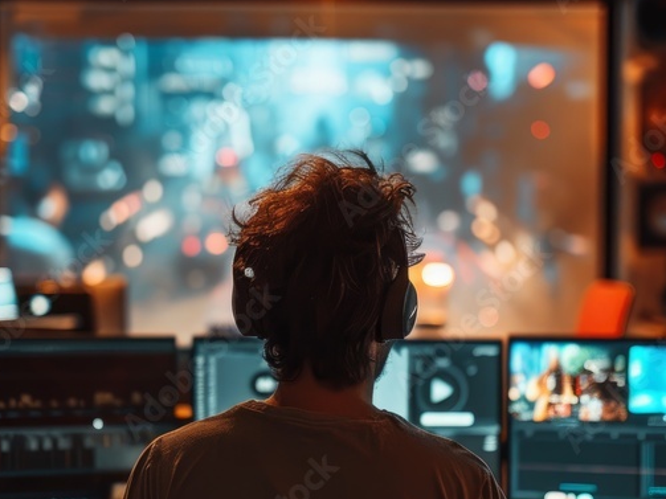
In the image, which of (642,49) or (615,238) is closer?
(642,49)

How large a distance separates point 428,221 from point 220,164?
4.17 feet

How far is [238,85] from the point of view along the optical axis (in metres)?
6.81

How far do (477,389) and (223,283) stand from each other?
4462 millimetres

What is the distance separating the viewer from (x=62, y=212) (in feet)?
22.1

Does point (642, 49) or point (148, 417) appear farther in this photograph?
point (642, 49)

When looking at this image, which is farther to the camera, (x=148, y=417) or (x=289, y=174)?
(x=148, y=417)

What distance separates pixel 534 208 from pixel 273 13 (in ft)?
6.25

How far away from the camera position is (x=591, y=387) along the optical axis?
243cm

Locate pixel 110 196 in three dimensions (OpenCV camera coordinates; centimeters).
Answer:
(-130, -31, 679)

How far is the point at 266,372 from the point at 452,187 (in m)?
4.45

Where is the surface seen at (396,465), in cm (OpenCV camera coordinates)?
(8, 27, 146)

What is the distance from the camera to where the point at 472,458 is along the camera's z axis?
1514mm

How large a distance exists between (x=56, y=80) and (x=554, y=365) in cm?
494

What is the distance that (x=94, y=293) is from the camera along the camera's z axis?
13.9 feet

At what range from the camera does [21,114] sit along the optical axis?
6720 mm

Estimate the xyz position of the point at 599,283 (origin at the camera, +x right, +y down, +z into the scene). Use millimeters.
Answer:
(1323, 172, 5781)

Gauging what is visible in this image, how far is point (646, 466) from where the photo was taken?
2.42m

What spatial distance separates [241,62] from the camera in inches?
268

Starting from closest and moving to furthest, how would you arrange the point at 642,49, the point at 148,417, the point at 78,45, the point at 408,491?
the point at 408,491 < the point at 148,417 < the point at 642,49 < the point at 78,45

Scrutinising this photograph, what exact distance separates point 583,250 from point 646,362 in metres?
4.52

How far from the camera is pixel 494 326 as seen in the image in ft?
22.3

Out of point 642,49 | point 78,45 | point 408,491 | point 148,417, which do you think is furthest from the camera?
point 78,45
